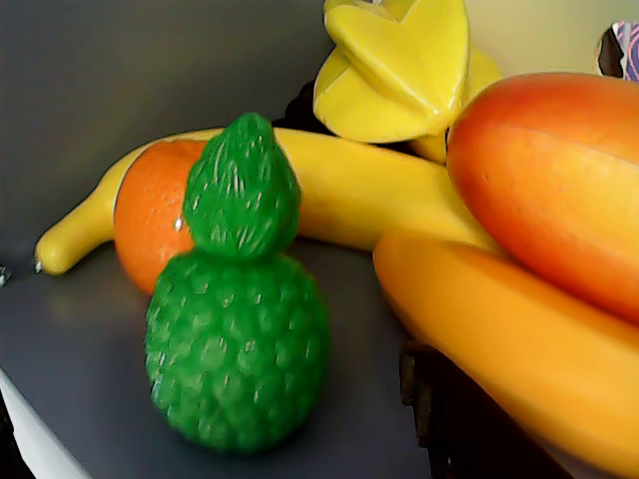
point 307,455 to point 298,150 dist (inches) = 4.2
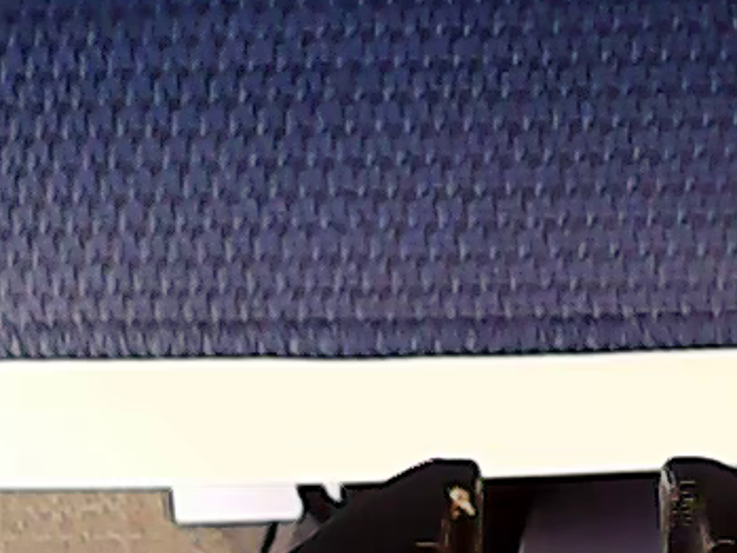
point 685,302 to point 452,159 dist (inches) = 1.9
